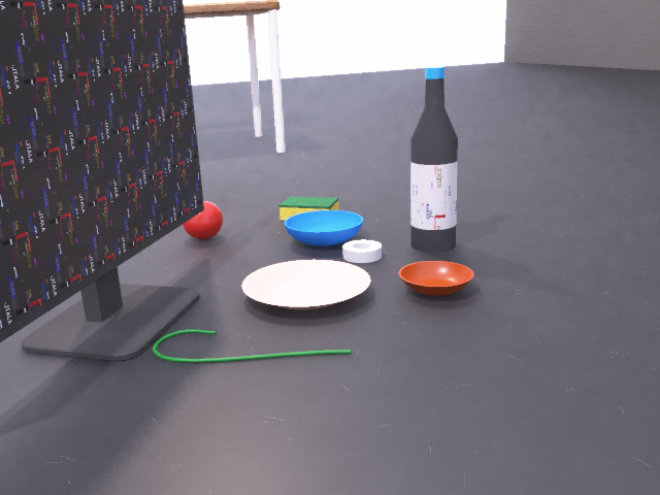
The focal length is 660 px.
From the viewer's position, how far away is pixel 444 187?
1.092m

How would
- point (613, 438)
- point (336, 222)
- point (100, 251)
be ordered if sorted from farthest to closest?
1. point (336, 222)
2. point (100, 251)
3. point (613, 438)

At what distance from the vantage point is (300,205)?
132.7cm

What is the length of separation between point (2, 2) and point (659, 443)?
0.764 meters

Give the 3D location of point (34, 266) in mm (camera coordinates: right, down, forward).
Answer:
(-331, 21, 723)

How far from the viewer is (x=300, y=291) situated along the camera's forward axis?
3.188 ft

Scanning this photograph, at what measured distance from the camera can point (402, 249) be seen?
1.150 metres

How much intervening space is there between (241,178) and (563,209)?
822 millimetres

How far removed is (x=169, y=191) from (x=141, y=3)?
0.279 metres

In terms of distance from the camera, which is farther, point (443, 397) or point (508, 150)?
point (508, 150)

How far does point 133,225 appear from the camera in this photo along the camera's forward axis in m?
0.927

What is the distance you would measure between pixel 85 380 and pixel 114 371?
35 millimetres

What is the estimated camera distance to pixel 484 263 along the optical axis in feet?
3.498

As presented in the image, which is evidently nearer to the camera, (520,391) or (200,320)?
(520,391)

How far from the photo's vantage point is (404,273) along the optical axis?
983 mm

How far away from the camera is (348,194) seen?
1542mm

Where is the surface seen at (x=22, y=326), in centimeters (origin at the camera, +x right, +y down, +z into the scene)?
(-33.8, 8.7, 70.7)
